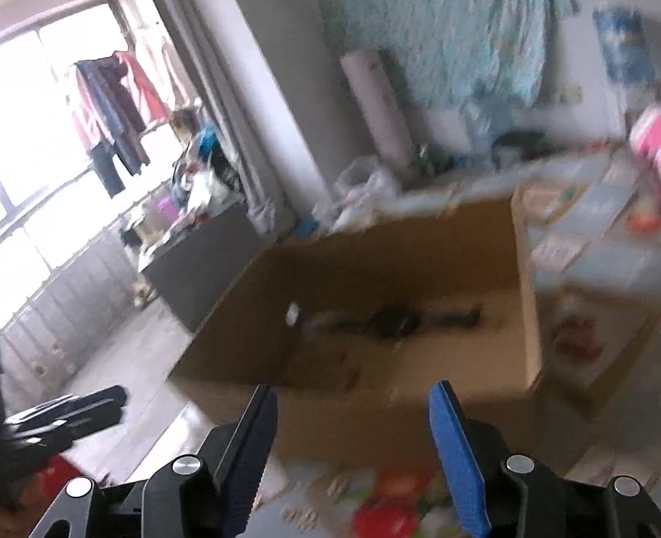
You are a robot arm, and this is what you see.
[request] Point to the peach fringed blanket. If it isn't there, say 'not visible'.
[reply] not visible
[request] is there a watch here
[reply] yes
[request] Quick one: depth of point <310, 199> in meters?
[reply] about 1.989 meters
